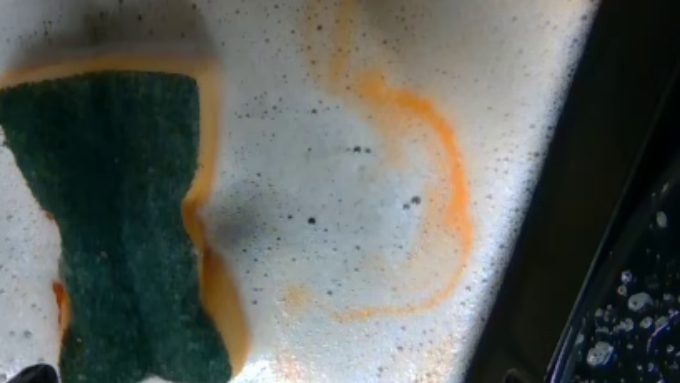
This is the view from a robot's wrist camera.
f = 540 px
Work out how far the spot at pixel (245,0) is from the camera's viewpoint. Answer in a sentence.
The depth is 0.146 m.
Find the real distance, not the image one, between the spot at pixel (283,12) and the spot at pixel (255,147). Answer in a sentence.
They're about 0.039 m apart.
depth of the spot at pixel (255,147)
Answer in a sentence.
The spot at pixel (255,147) sits about 0.159 m away.
